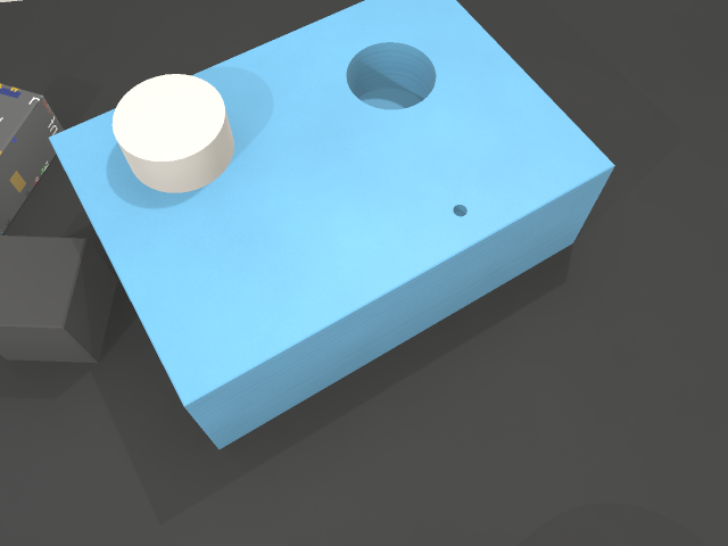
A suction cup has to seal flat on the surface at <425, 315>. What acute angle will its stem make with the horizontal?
Roughly 0°
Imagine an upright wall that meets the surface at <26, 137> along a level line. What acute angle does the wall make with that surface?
Roughly 0°
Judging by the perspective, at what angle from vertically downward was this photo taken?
Roughly 27°
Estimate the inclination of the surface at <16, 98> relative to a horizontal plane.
Roughly 0°
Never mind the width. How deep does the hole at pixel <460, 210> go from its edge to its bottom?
Roughly 5 mm
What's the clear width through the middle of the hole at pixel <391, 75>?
Roughly 36 mm
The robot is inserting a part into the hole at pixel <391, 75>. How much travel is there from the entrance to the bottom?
Roughly 27 mm
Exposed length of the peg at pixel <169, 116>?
Roughly 19 mm
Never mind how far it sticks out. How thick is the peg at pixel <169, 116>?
Roughly 40 mm
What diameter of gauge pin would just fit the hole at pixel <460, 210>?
Roughly 5 mm
